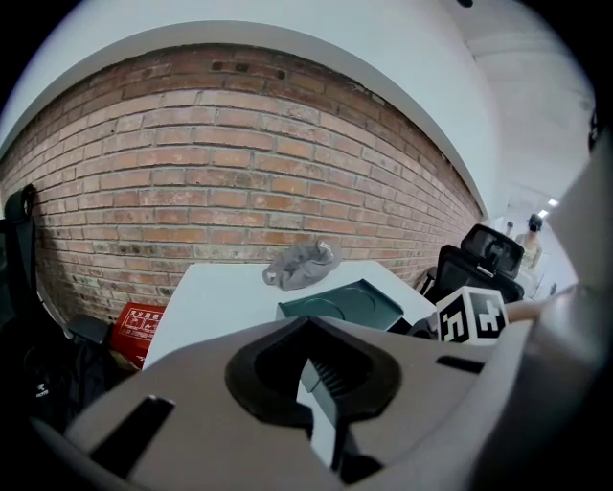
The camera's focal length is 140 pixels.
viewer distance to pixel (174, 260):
15.6 inches
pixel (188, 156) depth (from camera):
11.9 inches
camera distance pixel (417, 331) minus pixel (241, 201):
-8.3 inches
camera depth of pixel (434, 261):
41.5 inches
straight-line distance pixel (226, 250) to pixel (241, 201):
6.7 inches
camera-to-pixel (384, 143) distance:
18.6 inches
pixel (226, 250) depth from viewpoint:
17.7 inches
